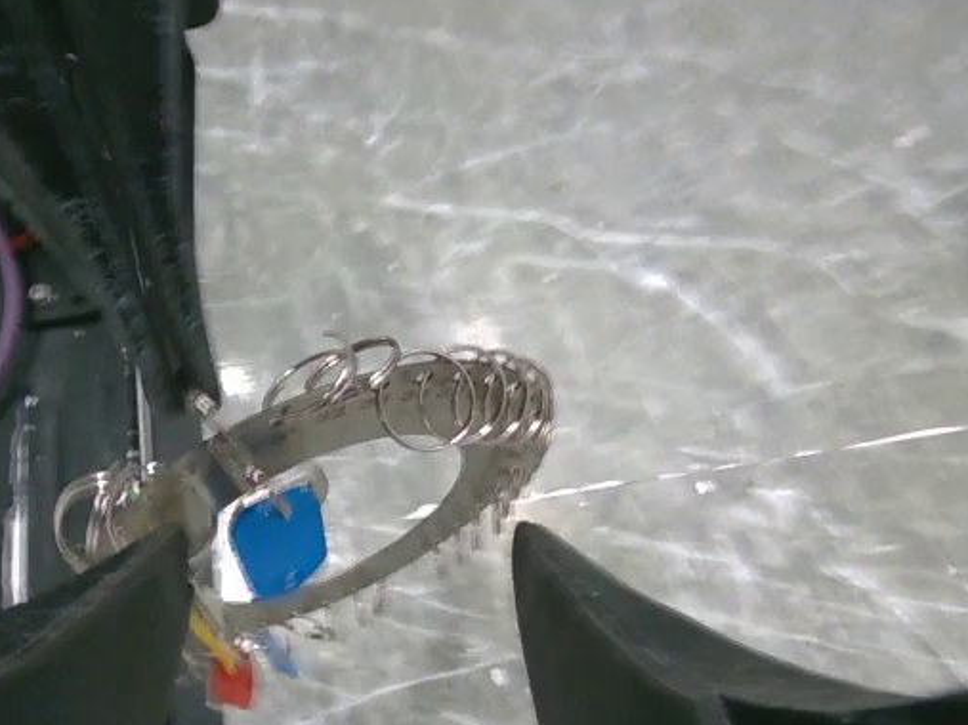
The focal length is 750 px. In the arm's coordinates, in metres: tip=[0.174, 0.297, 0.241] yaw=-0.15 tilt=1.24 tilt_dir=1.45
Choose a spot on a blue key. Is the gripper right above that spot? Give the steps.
Blue key: pixel (275, 542)
Going straight down, the gripper lands at: (410, 652)
Error right in the image ≈ -0.016 m
Error up in the image ≈ 0.002 m
Image right, in the arm's axes = (cos(yaw), sin(yaw)) = (cos(-0.15), sin(-0.15)) = (0.989, -0.149)
Image up, in the arm's axes = (-sin(yaw), cos(yaw)) = (0.149, 0.989)
Move = error right × image right + error up × image up = -0.016 × (0.989, -0.149) + 0.002 × (0.149, 0.989) = (-0.016, 0.004) m
New position = tip + move = (0.174, 0.297) + (-0.016, 0.004) = (0.158, 0.301) m
Distance to move = √((-0.016)² + 0.004²) = 0.016 m
Lined up (within 0.02 m)? 0.016 < 0.02, so yes
